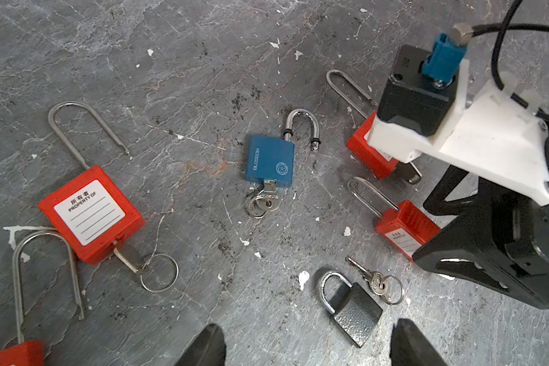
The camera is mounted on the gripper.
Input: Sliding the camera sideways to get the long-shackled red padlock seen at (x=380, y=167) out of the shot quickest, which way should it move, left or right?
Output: left
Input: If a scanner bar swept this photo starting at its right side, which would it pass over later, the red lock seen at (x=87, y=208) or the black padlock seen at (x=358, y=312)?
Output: the red lock
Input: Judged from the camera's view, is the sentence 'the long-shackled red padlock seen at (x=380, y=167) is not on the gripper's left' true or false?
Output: true
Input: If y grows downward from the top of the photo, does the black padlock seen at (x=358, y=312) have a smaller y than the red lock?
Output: no
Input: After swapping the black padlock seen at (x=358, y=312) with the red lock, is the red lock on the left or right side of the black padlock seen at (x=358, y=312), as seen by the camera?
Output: right
